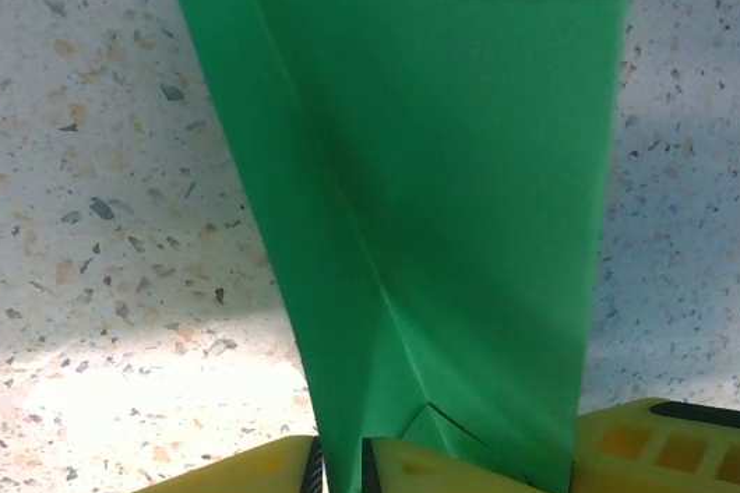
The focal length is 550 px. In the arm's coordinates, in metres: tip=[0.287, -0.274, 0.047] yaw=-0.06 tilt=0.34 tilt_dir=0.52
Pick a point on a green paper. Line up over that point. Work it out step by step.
Green paper: at (395, 207)
Where the gripper would land: (298, 365)
Offset right in the image ~ 0.020 m
Offset up in the image ~ 0.038 m
Image right, in the arm's axes = (cos(yaw), sin(yaw)) = (cos(-0.06), sin(-0.06)) = (0.998, -0.060)
Image up, in the arm's axes = (-sin(yaw), cos(yaw)) = (0.060, 0.998)
Move = offset right * image right + offset up * image up = 0.020 * (0.998, -0.060) + 0.038 * (0.060, 0.998) = (0.022, 0.037) m
Target = tip + move = (0.287, -0.274) + (0.022, 0.037) = (0.309, -0.237) m
Distance to move = sqrt(0.022**2 + 0.037**2) = 0.043 m
Lined up to begin with (within 0.02 m)? 0.043 >= 0.02, so no
